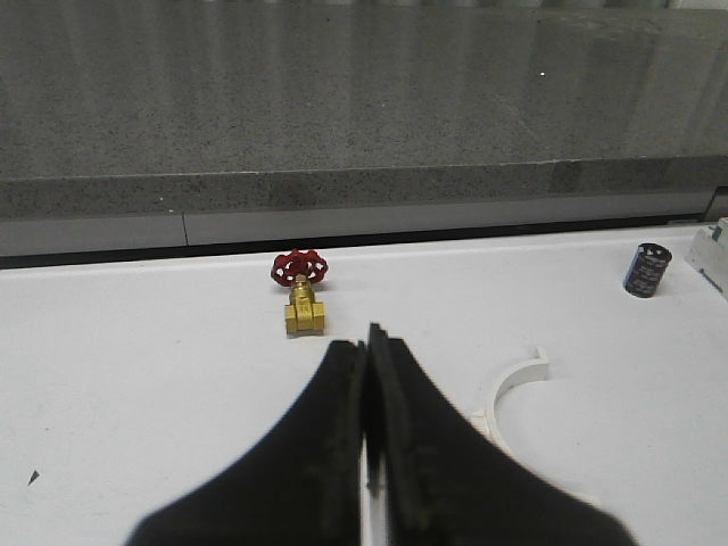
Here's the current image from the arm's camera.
measured depth of the small dark cylinder at (x=651, y=261):
51.0 cm
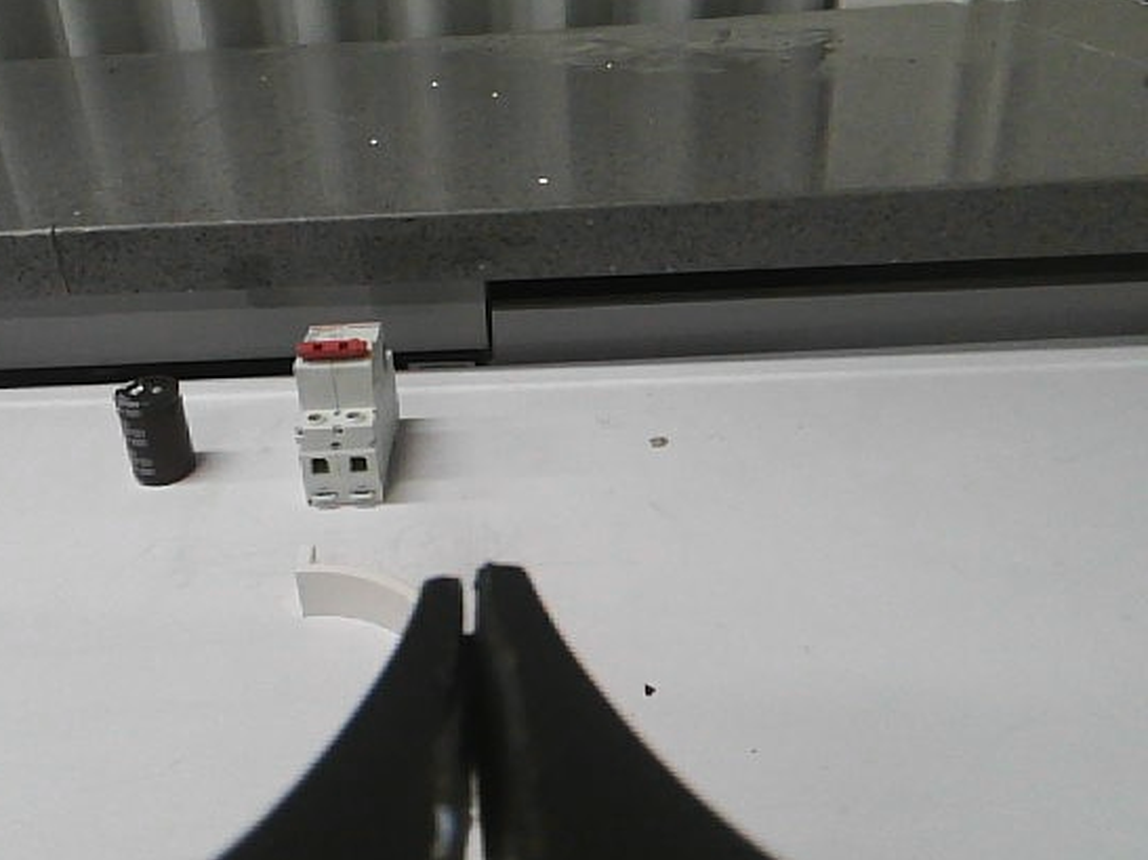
measured depth of the small dark cylinder at (x=150, y=408):
47.9 cm
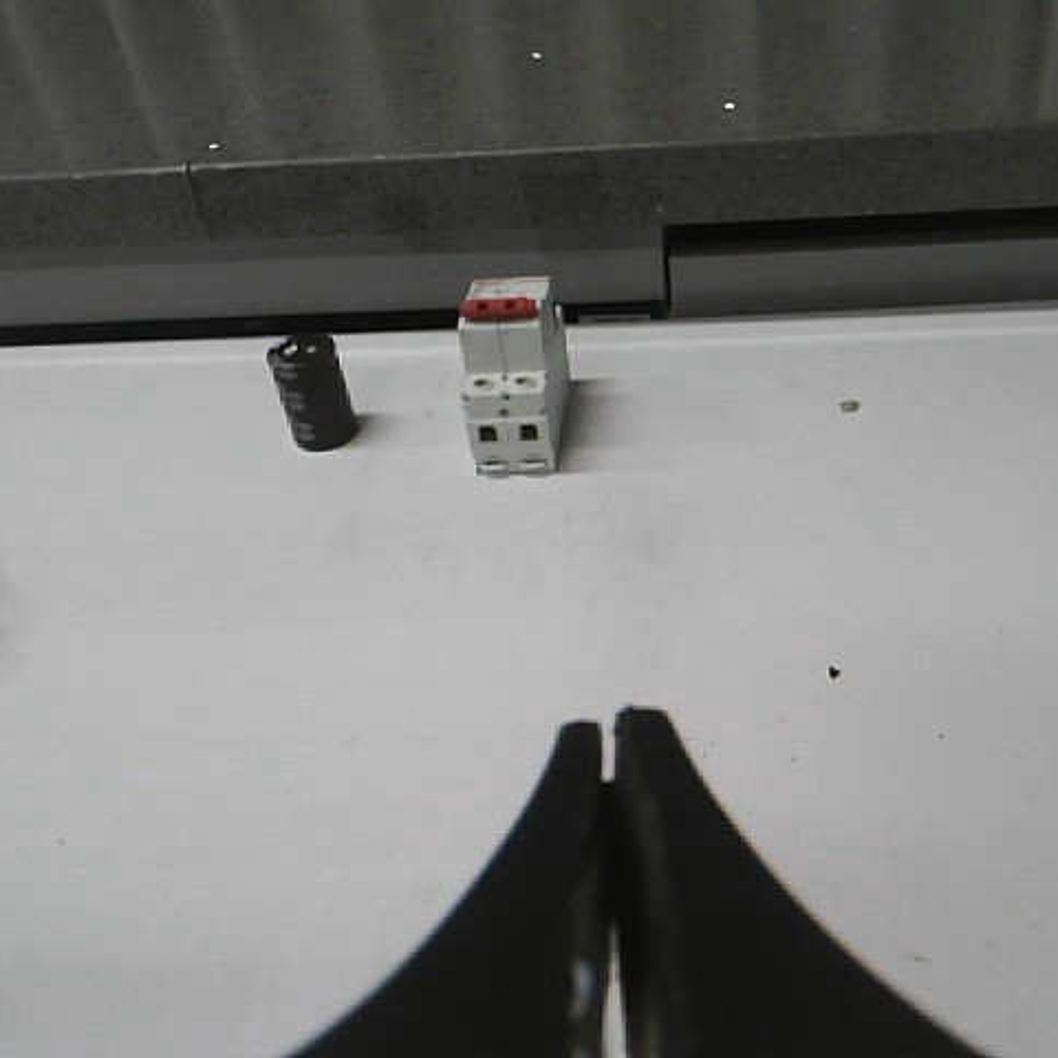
measured depth of the small dark cylinder at (x=303, y=364):
47.1 cm
